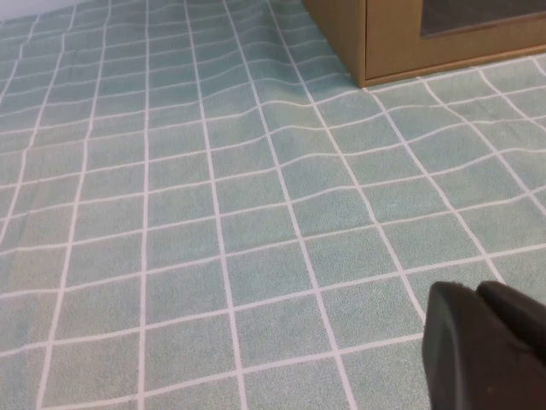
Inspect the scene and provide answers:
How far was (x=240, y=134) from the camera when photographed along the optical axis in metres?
0.355

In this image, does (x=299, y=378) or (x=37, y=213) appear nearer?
(x=299, y=378)

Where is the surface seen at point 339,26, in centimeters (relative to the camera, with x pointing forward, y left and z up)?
(39.5, -4.9, 13.7)

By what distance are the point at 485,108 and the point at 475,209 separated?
3.94 inches

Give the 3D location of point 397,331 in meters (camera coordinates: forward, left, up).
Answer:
(0.222, -0.052, -0.053)

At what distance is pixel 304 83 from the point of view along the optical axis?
398 mm

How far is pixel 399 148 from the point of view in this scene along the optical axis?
32.0 cm

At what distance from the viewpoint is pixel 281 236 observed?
0.275 meters

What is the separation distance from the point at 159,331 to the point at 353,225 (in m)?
0.112

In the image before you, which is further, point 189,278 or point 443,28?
point 443,28

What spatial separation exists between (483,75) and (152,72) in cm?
26.6

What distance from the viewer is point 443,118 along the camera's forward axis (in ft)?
1.104

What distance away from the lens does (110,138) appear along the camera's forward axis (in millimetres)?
375

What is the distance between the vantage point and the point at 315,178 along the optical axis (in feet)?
1.009

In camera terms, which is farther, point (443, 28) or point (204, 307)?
point (443, 28)

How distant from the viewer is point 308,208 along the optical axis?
28.9cm

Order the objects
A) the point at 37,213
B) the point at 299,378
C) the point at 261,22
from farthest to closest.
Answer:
the point at 261,22
the point at 37,213
the point at 299,378

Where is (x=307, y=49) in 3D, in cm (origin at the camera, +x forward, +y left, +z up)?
(43.9, -2.7, 13.3)

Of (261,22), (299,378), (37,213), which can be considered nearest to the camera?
(299,378)

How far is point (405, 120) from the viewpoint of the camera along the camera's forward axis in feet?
1.118

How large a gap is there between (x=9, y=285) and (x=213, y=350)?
4.93 inches

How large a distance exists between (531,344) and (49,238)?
27.4cm

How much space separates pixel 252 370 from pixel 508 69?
0.286 m
